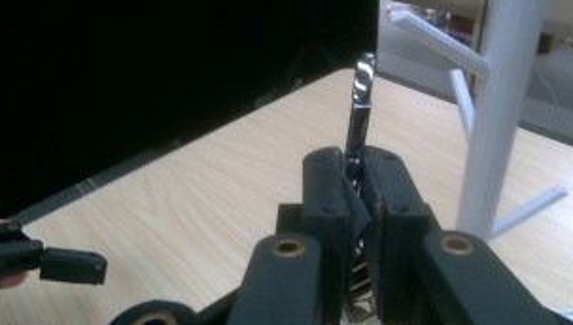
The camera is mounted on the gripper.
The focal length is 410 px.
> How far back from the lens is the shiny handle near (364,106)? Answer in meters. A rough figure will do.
0.09 m, roughly.
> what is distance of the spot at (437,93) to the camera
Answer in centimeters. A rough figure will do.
It's 180 cm away.
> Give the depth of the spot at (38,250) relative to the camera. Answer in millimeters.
That's 281 mm.
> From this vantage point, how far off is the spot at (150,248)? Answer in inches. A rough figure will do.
Somewhere near 15 in.
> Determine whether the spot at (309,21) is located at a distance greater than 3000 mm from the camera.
Nope.
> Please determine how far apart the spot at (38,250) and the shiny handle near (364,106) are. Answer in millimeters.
It comes to 269 mm.
